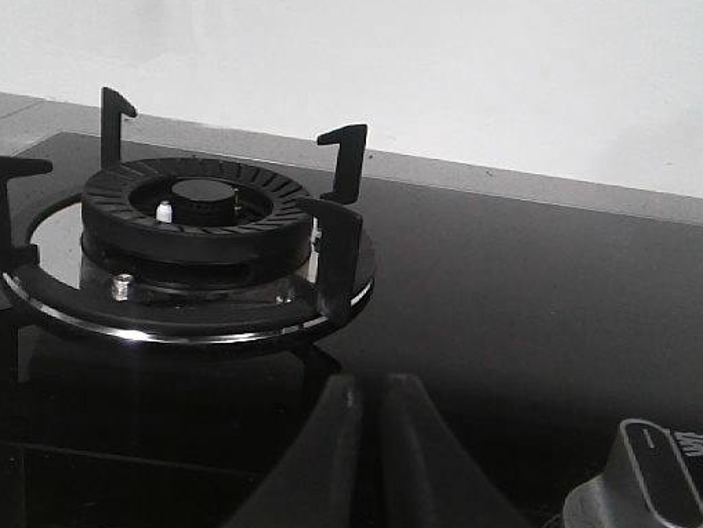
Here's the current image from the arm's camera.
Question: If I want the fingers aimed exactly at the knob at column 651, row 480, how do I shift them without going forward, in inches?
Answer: right: 2.9 in / down: 2.1 in

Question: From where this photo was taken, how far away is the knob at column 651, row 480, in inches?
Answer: around 7.1 in

